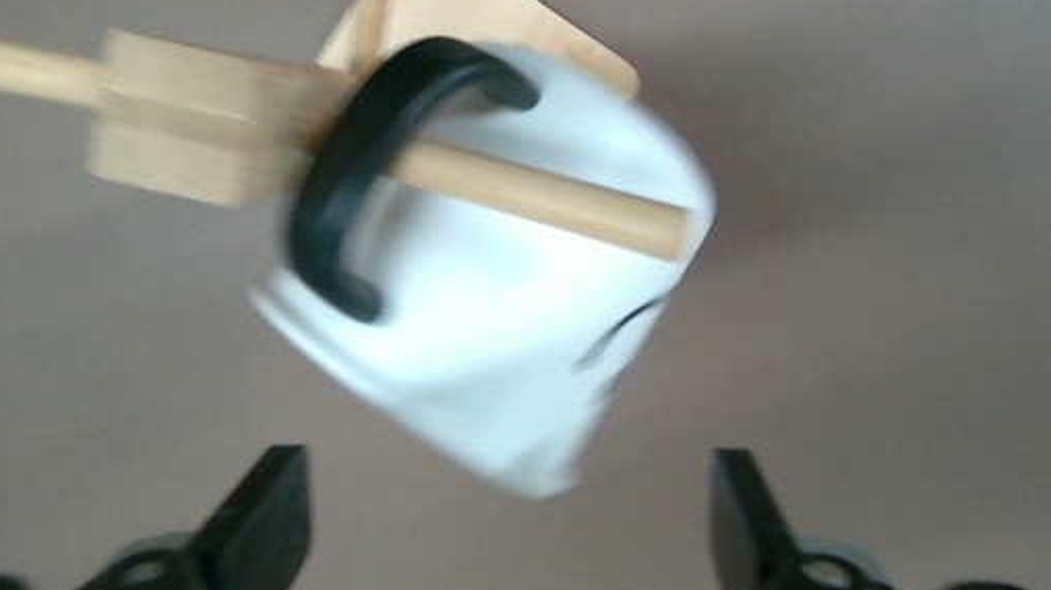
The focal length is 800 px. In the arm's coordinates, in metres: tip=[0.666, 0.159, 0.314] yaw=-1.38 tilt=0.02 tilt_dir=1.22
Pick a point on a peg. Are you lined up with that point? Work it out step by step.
Peg: pixel (536, 189)
Spot straight below the gripper: (522, 439)
Gap right in the image ≈ 0.006 m
Gap up in the image ≈ 0.065 m
Image right, in the arm's axes = (cos(yaw), sin(yaw)) = (cos(-1.38), sin(-1.38)) = (0.190, -0.982)
Image up, in the arm's axes = (-sin(yaw), cos(yaw)) = (0.982, 0.190)
Move = gap right × image right + gap up × image up = 0.006 × (0.190, -0.982) + 0.065 × (0.982, 0.190) = (0.065, 0.006) m
Target = tip + move = (0.666, 0.159) + (0.065, 0.006) = (0.731, 0.165) m
Distance to move = √(0.065² + 0.006²) = 0.065 m
Lined up (within 0.02 m)? 0.065 ≥ 0.02, so no
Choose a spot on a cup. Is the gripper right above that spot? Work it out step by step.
Cup: pixel (493, 315)
Spot straight below the gripper: (522, 439)
Gap right in the image ≈ -0.006 m
Gap up in the image ≈ 0.035 m
Image right, in the arm's axes = (cos(yaw), sin(yaw)) = (cos(-1.38), sin(-1.38)) = (0.190, -0.982)
Image up, in the arm's axes = (-sin(yaw), cos(yaw)) = (0.982, 0.190)
Move = gap right × image right + gap up × image up = -0.006 × (0.190, -0.982) + 0.035 × (0.982, 0.190) = (0.033, 0.013) m
Target = tip + move = (0.666, 0.159) + (0.033, 0.013) = (0.699, 0.172) m
Distance to move = √(0.033² + 0.013²) = 0.035 m
Lined up (within 0.02 m)? 0.035 ≥ 0.02, so no
